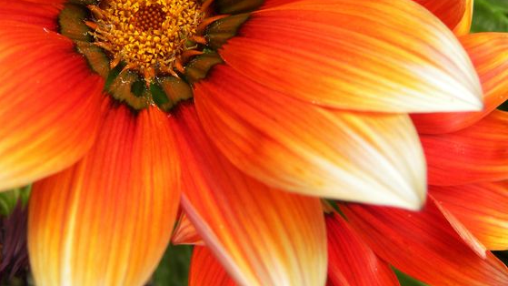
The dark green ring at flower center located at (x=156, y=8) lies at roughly 15.2 cm from the camera.
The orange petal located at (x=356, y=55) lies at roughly 12.0 cm from the camera.
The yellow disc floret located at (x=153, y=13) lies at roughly 15.1 cm from the camera.
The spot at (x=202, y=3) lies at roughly 15.5 cm from the camera.
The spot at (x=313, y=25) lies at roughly 12.6 cm from the camera.
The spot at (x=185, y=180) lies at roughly 12.1 cm from the camera.
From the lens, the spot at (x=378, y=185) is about 11.2 cm away.
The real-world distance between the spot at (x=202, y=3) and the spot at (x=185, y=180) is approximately 3.9 cm.
